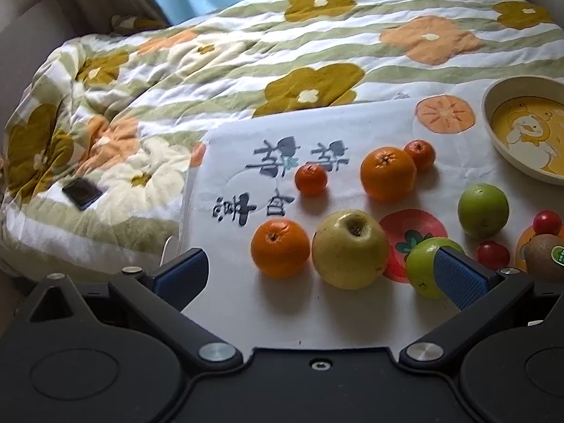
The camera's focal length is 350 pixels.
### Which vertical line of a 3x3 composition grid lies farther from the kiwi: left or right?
Left

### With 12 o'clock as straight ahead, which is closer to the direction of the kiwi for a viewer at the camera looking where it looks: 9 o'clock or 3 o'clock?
3 o'clock

